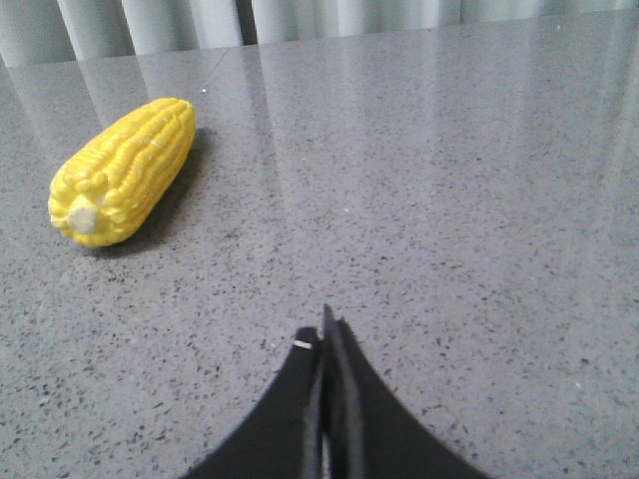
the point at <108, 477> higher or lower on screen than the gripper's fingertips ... lower
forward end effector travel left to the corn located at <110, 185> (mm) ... 141
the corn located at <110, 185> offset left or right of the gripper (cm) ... left 10.7
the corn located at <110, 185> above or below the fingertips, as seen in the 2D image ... above
